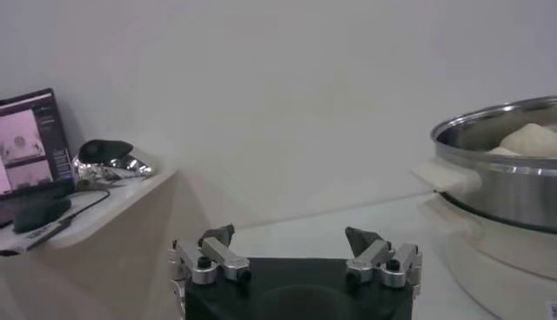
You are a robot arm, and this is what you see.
(1) How do pixel <271, 47> and the steamer at <505, 173> compare, which is closer to the camera?
Solution: The steamer at <505, 173>, it seems.
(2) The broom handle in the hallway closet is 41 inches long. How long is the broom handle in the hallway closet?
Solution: 41 inches
(3) What distance is pixel <439, 211> from the camera at?
Solution: Maybe 37.4 cm.
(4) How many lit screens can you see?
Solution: One screen
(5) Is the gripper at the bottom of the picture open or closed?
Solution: The gripper is open.
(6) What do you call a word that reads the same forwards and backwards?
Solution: A word that reads the same both ways is called a palindrome.
(7) how far apart the steamer at <505, 173> and pixel <450, 203>
Solution: I get 8.8 cm.
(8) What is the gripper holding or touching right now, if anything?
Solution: The gripper isn't holding or touching anything.
